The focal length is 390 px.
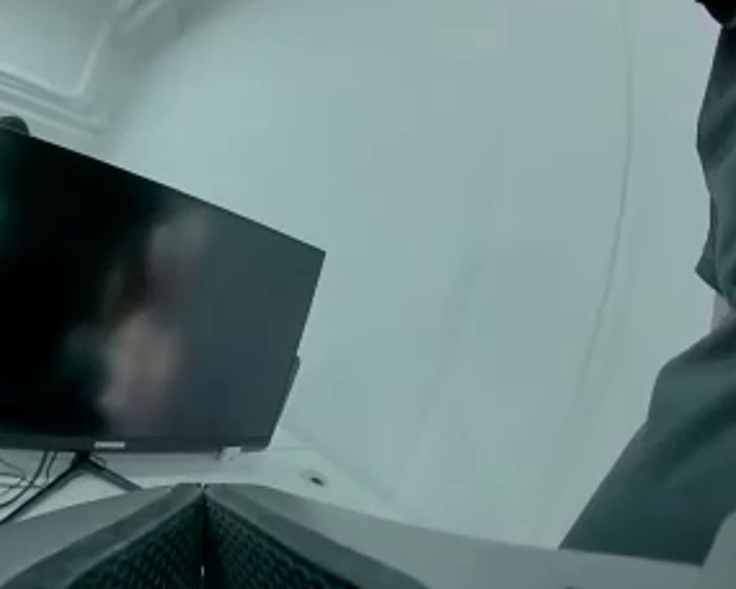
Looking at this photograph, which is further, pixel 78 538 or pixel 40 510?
pixel 40 510

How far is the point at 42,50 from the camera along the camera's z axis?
1.828m

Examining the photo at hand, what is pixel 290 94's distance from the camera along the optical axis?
1431 millimetres

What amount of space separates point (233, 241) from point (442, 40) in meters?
0.979

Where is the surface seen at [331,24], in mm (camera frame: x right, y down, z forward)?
(-61, -1042, 1390)

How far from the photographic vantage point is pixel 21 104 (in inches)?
77.14

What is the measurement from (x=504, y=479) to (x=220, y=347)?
0.630 m

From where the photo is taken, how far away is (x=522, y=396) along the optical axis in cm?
82.4

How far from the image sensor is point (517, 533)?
751 millimetres

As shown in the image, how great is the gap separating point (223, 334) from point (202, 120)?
5.503 ft

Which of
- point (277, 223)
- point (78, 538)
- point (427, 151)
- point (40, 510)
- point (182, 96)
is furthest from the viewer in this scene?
point (182, 96)

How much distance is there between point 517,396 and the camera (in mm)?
830

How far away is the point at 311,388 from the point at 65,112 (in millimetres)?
2905

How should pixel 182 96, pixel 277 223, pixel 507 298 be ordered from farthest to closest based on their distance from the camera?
pixel 182 96
pixel 277 223
pixel 507 298

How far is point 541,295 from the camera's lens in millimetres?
852

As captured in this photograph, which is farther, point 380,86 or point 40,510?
point 380,86

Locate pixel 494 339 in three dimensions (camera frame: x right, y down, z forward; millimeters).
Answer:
(268, 93, 880)

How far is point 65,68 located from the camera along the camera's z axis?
6.551ft

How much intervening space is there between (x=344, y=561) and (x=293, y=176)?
1.354 meters

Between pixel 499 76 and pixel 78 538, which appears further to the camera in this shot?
pixel 499 76

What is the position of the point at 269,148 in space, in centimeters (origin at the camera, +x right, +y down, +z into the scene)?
(-34.4, -56.6, 143.1)

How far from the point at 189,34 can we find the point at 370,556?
9.767ft

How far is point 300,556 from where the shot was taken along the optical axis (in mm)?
71
